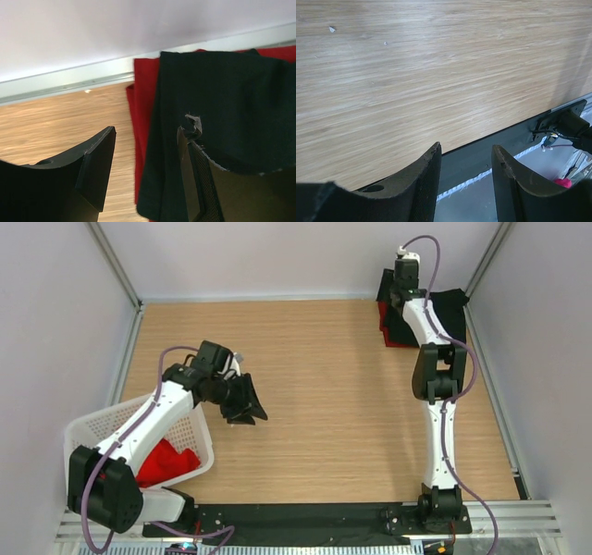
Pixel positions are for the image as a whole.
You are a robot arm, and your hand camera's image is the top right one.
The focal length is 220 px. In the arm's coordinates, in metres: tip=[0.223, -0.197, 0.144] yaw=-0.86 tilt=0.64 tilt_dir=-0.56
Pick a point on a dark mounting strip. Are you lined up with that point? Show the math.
Dark mounting strip: pixel (472, 157)
Where the gripper would land, going straight down: (396, 71)
Error right in the picture ≈ 0.104 m
Error up in the picture ≈ -0.216 m
Picture right, in the arm's axes = (cos(yaw), sin(yaw)) = (cos(-0.86), sin(-0.86)) = (0.652, -0.758)
Picture up, in the arm's axes = (-sin(yaw), cos(yaw)) = (0.758, 0.652)
Move = error right * picture right + error up * picture up = 0.104 * (0.652, -0.758) + (-0.216) * (0.758, 0.652) = (-0.096, -0.220) m
Target = tip + move = (0.223, -0.197) + (-0.096, -0.220) = (0.127, -0.417) m
Length of the move = sqrt((-0.096)^2 + (-0.220)^2) = 0.240 m
Lined up (within 0.02 m)? 0.240 >= 0.02, so no
